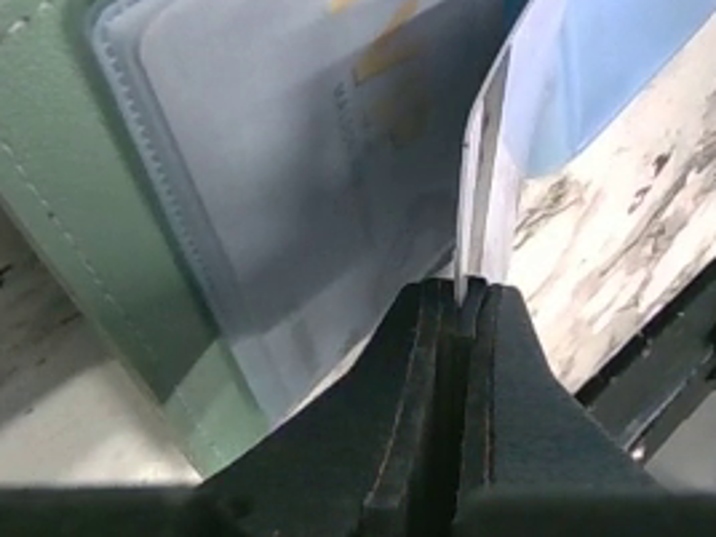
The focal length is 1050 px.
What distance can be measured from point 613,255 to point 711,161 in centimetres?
5.3

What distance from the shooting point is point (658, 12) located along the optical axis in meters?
0.185

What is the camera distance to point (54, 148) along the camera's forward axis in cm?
10.3

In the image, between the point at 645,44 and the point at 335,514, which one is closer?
the point at 335,514

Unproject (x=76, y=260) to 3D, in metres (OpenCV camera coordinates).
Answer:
(-0.029, -0.001, 0.115)

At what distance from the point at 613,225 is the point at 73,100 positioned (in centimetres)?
19.1

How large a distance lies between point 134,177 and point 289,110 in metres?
0.021

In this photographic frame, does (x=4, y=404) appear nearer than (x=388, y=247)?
Yes

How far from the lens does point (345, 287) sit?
16.0 centimetres

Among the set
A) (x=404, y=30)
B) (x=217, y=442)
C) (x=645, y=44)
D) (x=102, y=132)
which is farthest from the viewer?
(x=645, y=44)

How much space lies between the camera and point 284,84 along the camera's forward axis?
0.119 m

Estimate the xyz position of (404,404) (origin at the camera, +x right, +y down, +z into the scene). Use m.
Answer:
(0.005, 0.013, 0.099)

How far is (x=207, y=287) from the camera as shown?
13.3 cm

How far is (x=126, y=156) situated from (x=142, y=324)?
0.086 ft

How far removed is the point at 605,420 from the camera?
39.8cm

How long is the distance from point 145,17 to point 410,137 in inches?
2.25

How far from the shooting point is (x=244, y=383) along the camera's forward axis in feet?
0.509

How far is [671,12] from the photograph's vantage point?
0.190 metres

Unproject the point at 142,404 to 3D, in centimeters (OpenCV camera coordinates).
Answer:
(-3.0, 1.9, 15.5)

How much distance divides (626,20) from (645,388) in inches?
10.48

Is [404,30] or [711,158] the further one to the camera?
[711,158]

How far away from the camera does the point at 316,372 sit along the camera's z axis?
0.555 feet

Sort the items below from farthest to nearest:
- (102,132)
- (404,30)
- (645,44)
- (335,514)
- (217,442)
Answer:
(645,44) > (217,442) > (404,30) > (102,132) > (335,514)
